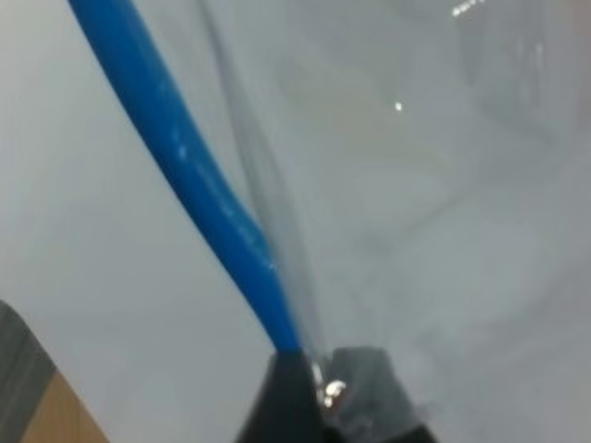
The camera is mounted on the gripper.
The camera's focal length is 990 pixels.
Which is nearer to us in this shot, the surface at [544, 167] or the surface at [258, 146]? Reply in plain English.
The surface at [544, 167] is closer to the camera.
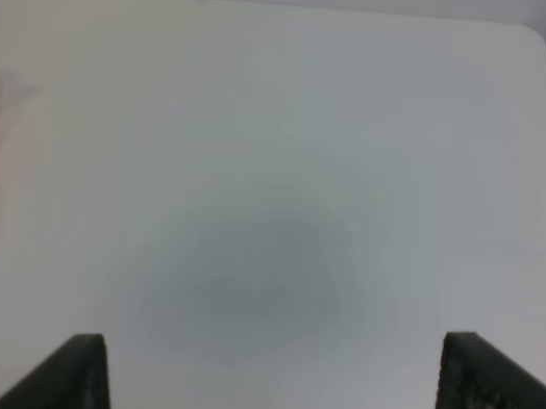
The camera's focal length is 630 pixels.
Which is nearer to us in this shot, the surface at [172, 2] or the surface at [190, 177]? Reply in plain English.
The surface at [190, 177] is closer to the camera.
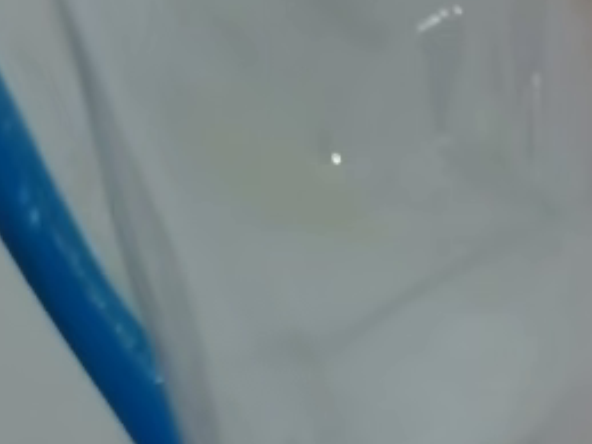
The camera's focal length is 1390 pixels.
Which is nearer to us in this shot, the surface at [547, 433] or the surface at [277, 191]? Reply in plain English.
The surface at [547, 433] is closer to the camera.
